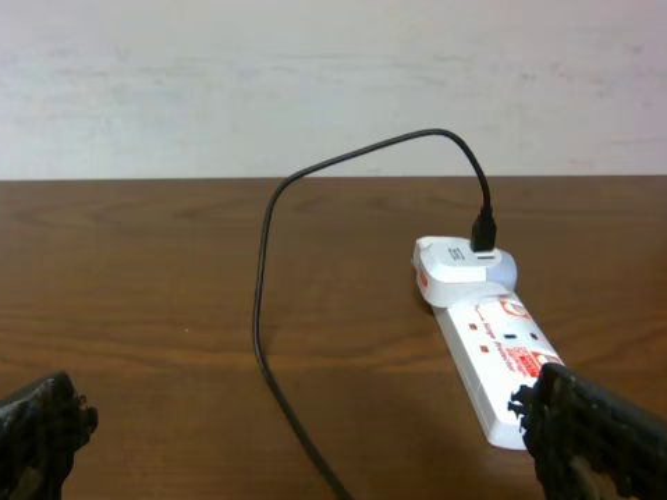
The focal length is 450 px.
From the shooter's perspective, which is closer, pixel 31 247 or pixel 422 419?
pixel 422 419

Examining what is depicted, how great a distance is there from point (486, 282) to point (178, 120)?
0.424 metres

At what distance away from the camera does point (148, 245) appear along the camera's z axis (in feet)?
1.470

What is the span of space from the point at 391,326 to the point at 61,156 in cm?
49.5

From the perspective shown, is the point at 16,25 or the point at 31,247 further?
the point at 16,25

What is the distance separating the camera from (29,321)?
1.139 feet

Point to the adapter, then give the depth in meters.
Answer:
[458,263], 0.343 meters

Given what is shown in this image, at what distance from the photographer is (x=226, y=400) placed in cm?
28.9

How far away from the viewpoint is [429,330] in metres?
0.355

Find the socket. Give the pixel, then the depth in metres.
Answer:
(495, 353), 0.305 metres

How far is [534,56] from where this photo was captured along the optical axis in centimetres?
56.0

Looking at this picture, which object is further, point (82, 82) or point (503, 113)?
point (503, 113)

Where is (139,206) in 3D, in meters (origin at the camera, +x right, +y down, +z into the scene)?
(-0.232, -0.052, 0.523)

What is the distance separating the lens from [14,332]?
1.102 ft

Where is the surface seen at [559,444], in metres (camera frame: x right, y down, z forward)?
(0.042, 0.036, 0.087)

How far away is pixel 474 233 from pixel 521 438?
14.9cm

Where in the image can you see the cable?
[258,305]

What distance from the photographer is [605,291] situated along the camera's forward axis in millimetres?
415

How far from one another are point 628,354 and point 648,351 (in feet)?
0.055

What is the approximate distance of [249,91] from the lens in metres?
0.551
